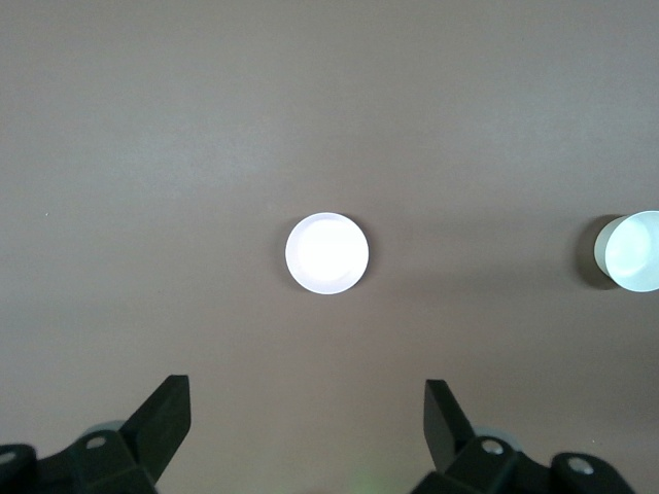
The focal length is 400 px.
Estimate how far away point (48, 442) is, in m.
0.673
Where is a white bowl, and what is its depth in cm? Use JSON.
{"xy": [630, 253], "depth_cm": 59.3}
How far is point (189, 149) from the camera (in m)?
0.596
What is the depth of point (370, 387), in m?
0.651
